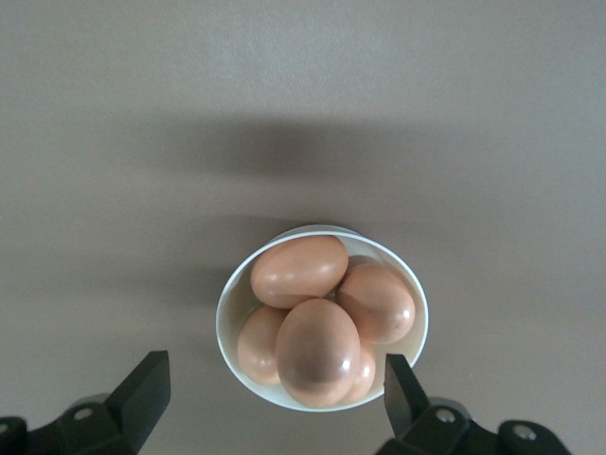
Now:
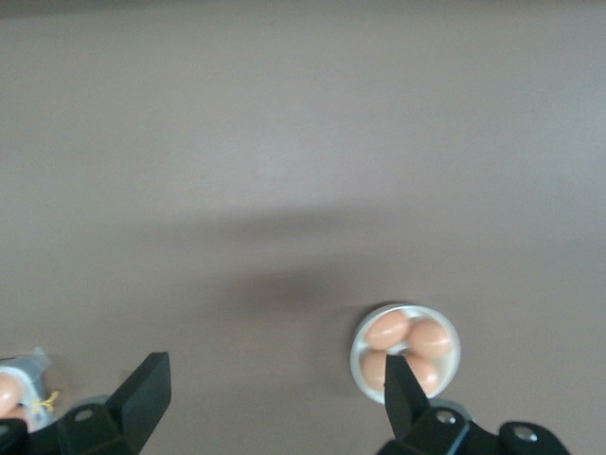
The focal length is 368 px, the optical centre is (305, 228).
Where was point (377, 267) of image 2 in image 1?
[308, 144]
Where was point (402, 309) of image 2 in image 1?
[341, 236]
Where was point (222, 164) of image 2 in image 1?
out of view
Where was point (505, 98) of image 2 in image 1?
out of view
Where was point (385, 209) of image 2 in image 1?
[347, 13]
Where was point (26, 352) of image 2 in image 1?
out of view
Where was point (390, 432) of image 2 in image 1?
[291, 428]
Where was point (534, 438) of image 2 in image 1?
on the gripper
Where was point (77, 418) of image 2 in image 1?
on the gripper
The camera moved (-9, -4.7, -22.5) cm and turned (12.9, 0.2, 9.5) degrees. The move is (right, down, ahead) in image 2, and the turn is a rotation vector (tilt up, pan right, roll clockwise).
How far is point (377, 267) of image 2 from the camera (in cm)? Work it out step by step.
Same point in image 1: (308, 144)
Lens distortion: small
Corrected for the turn = (308, 144) rotated by (-12.9, -0.2, -9.5) degrees = (300, 229)
Parallax in x = 300 − 377 = -77 px
Pixels from centre = 300 − 305 = -5 px
Depth = (focal length × move right − pixels from centre × move ahead) / parallax = (368 × (-9) − (-5) × (-22.5)) / (-77) = (-3312 − 112.5) / (-77) = -3424.5 / (-77) = 44.5 cm
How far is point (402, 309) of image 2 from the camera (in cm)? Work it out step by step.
Same point in image 1: (341, 236)
Lens distortion: small
Corrected for the turn = (341, 236) rotated by (-12.9, -0.2, -9.5) degrees = (349, 314)
Parallax in x = 349 − 402 = -53 px
Pixels from centre = 349 − 305 = 44 px
Depth = (focal length × move right − pixels from centre × move ahead) / parallax = (368 × (-9) − 44 × (-22.5)) / (-53) = (-3312 − (-990)) / (-53) = -2322 / (-53) = 43.8 cm
